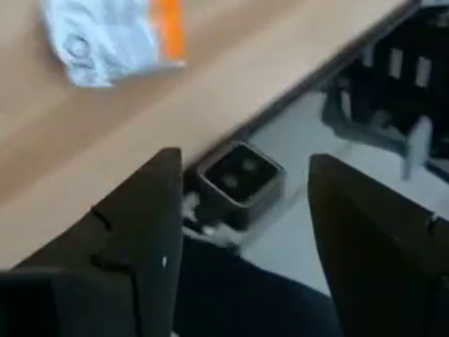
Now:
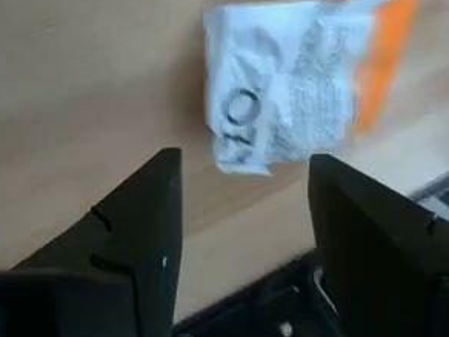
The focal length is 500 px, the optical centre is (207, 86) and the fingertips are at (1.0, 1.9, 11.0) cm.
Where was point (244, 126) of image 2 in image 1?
[84, 58]
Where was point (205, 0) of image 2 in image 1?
out of view
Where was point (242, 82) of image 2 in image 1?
[72, 32]
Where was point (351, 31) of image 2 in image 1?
out of view
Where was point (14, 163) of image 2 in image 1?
out of view
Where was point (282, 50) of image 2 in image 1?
[90, 10]
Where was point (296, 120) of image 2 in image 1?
[118, 50]
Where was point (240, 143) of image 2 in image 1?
[86, 69]
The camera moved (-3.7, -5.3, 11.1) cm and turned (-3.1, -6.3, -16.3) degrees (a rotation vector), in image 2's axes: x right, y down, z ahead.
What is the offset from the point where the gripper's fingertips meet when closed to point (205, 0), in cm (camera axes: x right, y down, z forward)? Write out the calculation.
Match in image 1: out of view, so can't triangulate
Depth by eye ≈ 12.6 cm
Right of the camera = (x − centre x) × depth ÷ focal length = (205 − 207) × 12.6 ÷ 500 = -0.1 cm
Down from the camera = (y − centre y) × depth ÷ focal length = (0 − 86) × 12.6 ÷ 500 = -2.2 cm
From the fingertips = (right, down, depth) − fingertips = (-0.1, -2.2, 12.6) − (1.0, 1.9, 11.0) = (-1.1, -4.1, 1.6) cm
If I closed now, would that point be between the fingertips? no
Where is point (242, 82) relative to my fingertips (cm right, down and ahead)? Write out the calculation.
Match in image 1: (72, 32)
Lens distortion: small
Corrected for the turn = (72, 32) rotated by (3.1, 6.3, 16.3) degrees = (152, -21)
Disparity in y = -21 − 82 = -103 px
Pixels from centre = -21 − 86 = -107 px
Depth = (focal length × move down − pixels from centre × move ahead) ÷ disparity = (500 × (-5.3) − (-107) × 11.1) ÷ (-103) = (-2650 − (-1187.7)) ÷ (-103) = -1462.3 ÷ (-103) = 14.2 cm
Right of the camera = (x − centre x) × depth ÷ focal length = (242 − 207) × 14.2 ÷ 500 = 1.0 cm
Down from the camera = (y − centre y) × depth ÷ focal length = (82 − 86) × 14.2 ÷ 500 = -0.1 cm
From the fingertips = (right, down, depth) − fingertips = (1.0, -0.1, 14.2) − (1.0, 1.9, 11.0) = (0.0, -2.0, 3.2) cm
If I closed now, would that point be between the fingertips? no
